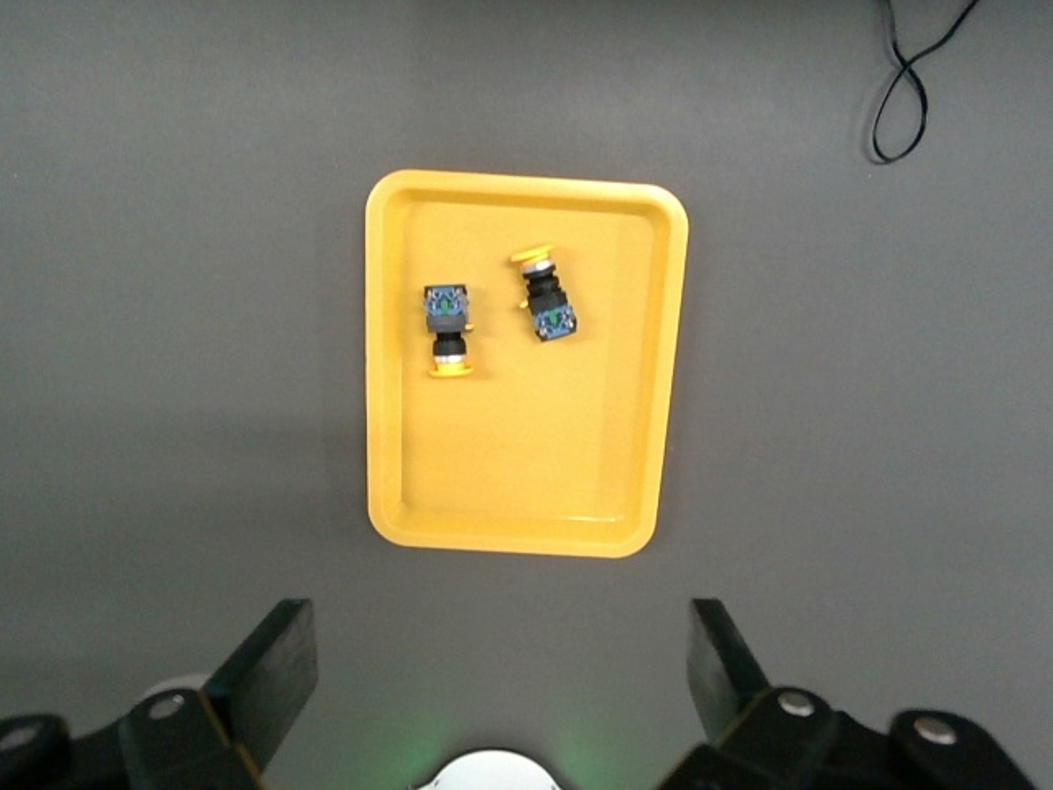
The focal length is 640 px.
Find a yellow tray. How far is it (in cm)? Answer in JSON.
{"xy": [532, 453], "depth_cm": 60.2}
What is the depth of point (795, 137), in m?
0.531
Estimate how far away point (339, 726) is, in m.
0.681
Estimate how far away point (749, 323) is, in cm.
57.0
